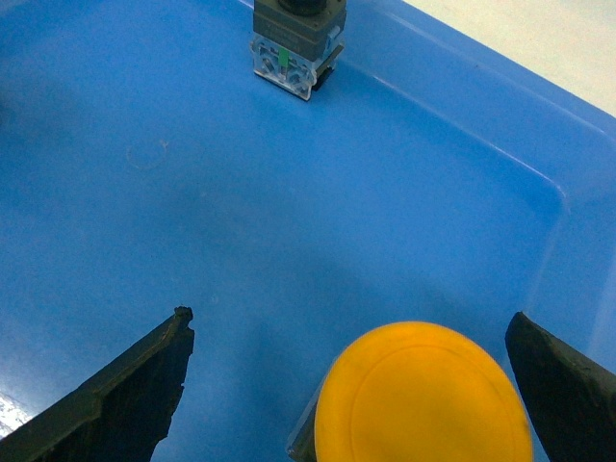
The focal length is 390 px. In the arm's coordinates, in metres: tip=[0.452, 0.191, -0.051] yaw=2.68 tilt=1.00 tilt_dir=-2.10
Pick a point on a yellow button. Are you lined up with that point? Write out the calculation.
Yellow button: pixel (423, 395)
Spot straight below the gripper: (324, 355)
Gap right in the picture ≈ 0.008 m
Gap up in the picture ≈ -0.018 m
Picture right, in the arm's axes = (cos(yaw), sin(yaw)) = (cos(2.68), sin(2.68)) = (-0.895, 0.445)
Picture up, in the arm's axes = (-sin(yaw), cos(yaw)) = (-0.445, -0.895)
Move = gap right · picture right + gap up · picture up = 0.008 · (-0.895, 0.445) + (-0.018) · (-0.445, -0.895) = (0.001, 0.020) m
Goal = tip + move = (0.452, 0.191) + (0.001, 0.020) = (0.453, 0.211) m
Length of the move = √(0.001² + 0.020²) = 0.02002 m
Lined up (within 0.02 m)? 0.02002 ≥ 0.02, so no
